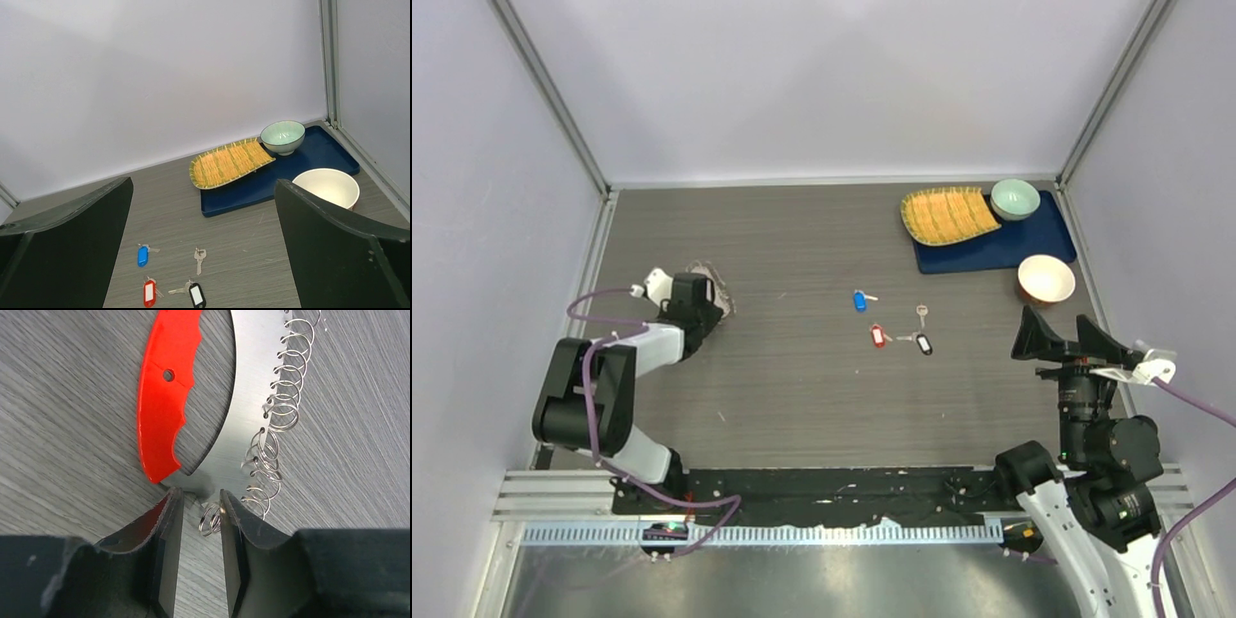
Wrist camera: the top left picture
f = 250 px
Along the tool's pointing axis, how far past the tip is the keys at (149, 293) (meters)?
0.014 meters
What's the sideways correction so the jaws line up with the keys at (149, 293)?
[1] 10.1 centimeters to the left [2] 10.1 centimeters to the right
[1]
